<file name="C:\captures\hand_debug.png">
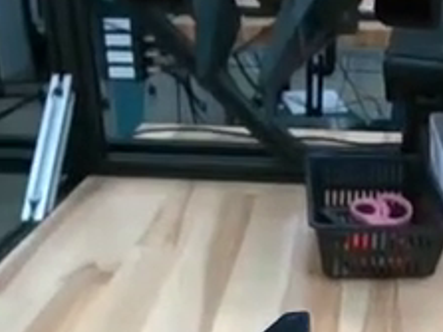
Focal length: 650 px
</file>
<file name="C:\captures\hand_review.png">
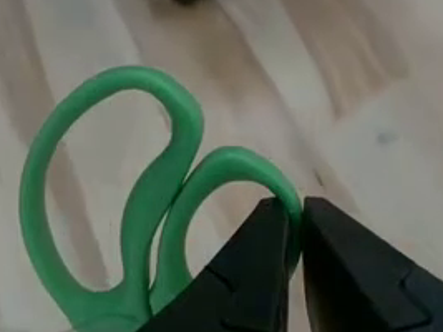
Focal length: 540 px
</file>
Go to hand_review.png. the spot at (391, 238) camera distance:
16.0cm
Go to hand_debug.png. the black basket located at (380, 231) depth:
46.6cm
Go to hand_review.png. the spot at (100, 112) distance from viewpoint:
23.3cm
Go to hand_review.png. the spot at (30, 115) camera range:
25.2cm
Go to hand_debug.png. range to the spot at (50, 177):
65.0cm
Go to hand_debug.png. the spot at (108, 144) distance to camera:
73.3cm
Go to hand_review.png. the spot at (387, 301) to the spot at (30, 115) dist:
21.8cm
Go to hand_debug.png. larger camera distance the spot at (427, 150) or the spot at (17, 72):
The spot at (17, 72)
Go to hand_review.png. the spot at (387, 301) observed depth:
6.7cm
